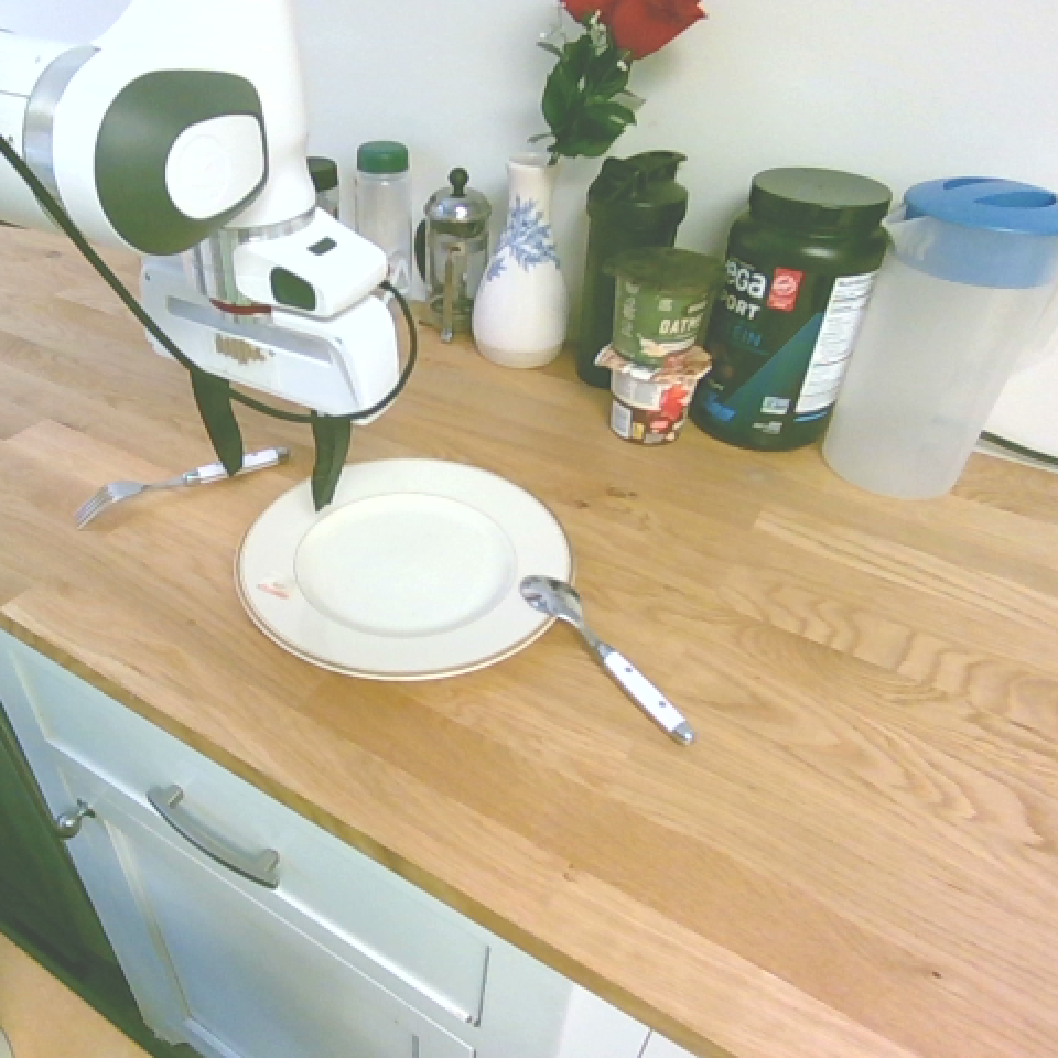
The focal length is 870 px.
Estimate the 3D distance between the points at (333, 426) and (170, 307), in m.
0.143
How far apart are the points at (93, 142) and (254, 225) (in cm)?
12.3
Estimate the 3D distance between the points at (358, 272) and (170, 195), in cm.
13.4
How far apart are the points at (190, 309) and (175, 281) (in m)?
0.022
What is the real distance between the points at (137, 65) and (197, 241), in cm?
8.1
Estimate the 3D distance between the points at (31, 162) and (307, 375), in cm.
20.4
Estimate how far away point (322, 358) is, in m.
0.549
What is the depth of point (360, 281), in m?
0.515
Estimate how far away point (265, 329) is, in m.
0.565
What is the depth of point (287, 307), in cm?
52.0
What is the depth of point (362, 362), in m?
0.529
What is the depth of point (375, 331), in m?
0.533
